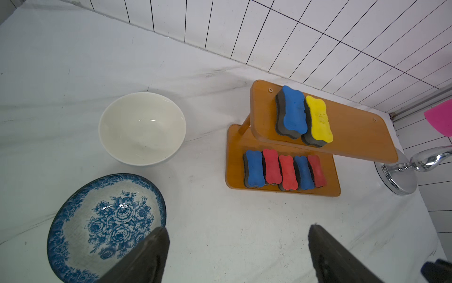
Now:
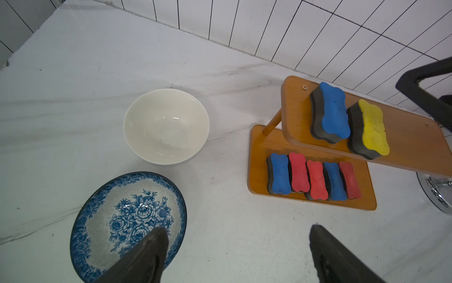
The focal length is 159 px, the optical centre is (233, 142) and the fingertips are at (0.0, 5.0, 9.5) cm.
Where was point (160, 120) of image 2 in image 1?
[137, 123]
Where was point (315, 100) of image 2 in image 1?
[279, 102]
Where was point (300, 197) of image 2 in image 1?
[273, 189]
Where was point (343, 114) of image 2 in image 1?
[301, 113]
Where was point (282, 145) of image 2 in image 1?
[257, 142]
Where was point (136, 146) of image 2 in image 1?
[113, 149]
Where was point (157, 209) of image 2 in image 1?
[137, 209]
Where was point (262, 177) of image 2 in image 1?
[239, 172]
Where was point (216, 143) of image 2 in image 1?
[194, 143]
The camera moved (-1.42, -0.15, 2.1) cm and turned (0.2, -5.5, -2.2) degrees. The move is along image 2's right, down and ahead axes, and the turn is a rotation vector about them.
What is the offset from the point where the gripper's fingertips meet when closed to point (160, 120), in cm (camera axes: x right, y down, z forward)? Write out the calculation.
Same point in image 1: (137, 123)
Lens distortion: small
Without the rotation = (137, 123) rotated by (-0.2, 5.5, 2.2) degrees = (158, 121)
Shift in x = 158 − 160 = -2 px, too small to triangulate
Depth by eye ≈ 28.2 cm
Right of the camera ≈ -13.0 cm
Down from the camera ≈ -3.6 cm
Offset = (right, down, depth) − fingertips = (-13.0, -3.6, 28.2) − (0.0, 5.0, 9.5) = (-13.0, -8.6, 18.7) cm
If I closed now, would that point be between the fingertips? no
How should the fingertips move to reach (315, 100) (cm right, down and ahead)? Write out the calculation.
Same point in image 1: (279, 102)
Lens distortion: small
Without the rotation = (279, 102) rotated by (-0.2, 5.5, 2.2) degrees = (298, 103)
Shift in x = 298 − 315 = -17 px
Pixels from centre = 298 − 233 = 65 px
Depth = (focal length × move right − pixels from centre × move ahead) / shift = (159 × (-1.42) − 65 × 2.1) / (-17) = (-225.78 − 136.5) / (-17) = -362.28 / (-17) = 21.3 cm
Right of the camera ≈ 11.0 cm
Down from the camera ≈ -5.2 cm
Offset = (right, down, depth) − fingertips = (11.0, -5.2, 21.3) − (0.0, 5.0, 9.5) = (11.0, -10.2, 11.8) cm
If I closed now, would that point be between the fingertips? no
